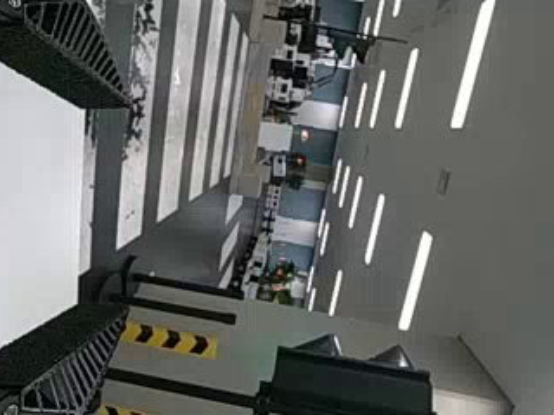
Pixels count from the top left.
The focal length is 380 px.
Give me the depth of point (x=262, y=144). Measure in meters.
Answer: 8.836 meters
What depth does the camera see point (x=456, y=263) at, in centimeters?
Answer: 343.9 centimeters
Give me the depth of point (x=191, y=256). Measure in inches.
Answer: 187.9 inches
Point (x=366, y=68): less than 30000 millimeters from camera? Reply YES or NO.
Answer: YES
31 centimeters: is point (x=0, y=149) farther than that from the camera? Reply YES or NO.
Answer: YES
